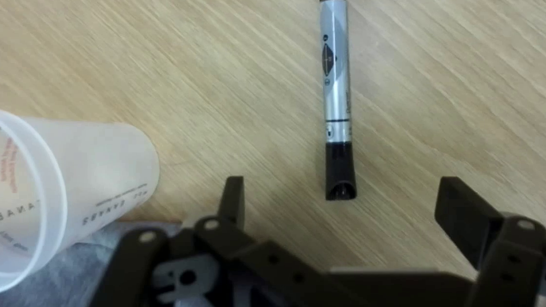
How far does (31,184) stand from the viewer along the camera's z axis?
9.59 inches

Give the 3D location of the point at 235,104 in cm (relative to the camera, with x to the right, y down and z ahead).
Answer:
(-2.6, -3.4, 24.5)

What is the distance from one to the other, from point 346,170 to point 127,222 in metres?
0.17

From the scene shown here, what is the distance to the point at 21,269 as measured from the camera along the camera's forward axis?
0.19 m

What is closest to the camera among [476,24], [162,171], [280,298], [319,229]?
[280,298]

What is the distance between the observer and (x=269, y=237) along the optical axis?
0.828 feet

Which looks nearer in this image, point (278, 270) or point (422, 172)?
point (278, 270)

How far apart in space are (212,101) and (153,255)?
16.4cm

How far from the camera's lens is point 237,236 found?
0.358 ft

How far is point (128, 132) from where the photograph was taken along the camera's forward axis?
0.835ft

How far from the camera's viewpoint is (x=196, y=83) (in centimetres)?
25.1

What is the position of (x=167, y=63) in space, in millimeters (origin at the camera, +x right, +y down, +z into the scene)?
(-75, -64, 255)

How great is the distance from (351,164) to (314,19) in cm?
9.4

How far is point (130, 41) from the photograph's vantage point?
0.853ft

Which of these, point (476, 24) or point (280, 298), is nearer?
point (280, 298)

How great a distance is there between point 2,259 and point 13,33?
18.7 centimetres

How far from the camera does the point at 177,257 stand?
0.11 meters

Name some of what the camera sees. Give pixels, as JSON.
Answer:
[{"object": "clear plastic cup", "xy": [107, 163]}]
